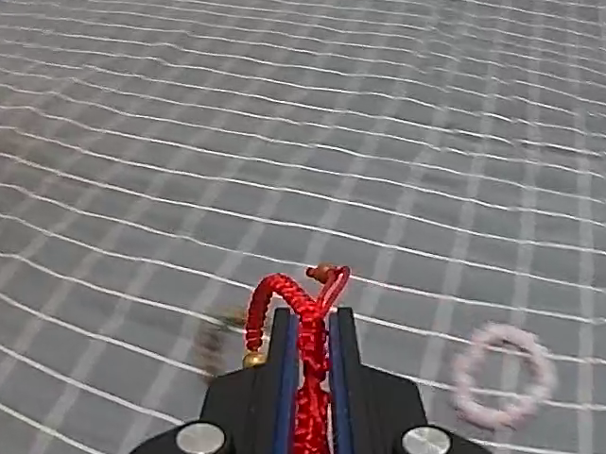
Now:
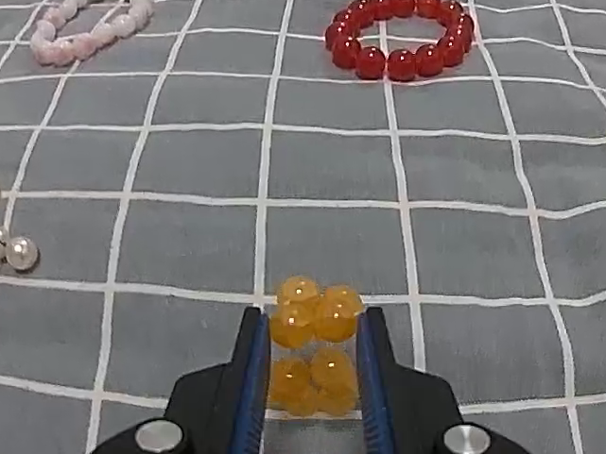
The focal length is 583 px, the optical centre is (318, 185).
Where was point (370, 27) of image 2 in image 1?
out of view
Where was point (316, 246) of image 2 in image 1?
out of view
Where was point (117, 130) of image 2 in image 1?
out of view
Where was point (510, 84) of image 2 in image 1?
out of view
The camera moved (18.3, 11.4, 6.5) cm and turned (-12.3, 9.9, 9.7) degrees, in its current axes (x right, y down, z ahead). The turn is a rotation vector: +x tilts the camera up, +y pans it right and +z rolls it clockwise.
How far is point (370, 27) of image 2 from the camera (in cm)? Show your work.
Match in image 1: out of view, so can't triangulate
Depth ≈ 28.5 cm
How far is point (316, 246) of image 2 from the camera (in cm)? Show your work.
Match in image 1: out of view, so can't triangulate
Depth ≈ 19.4 cm
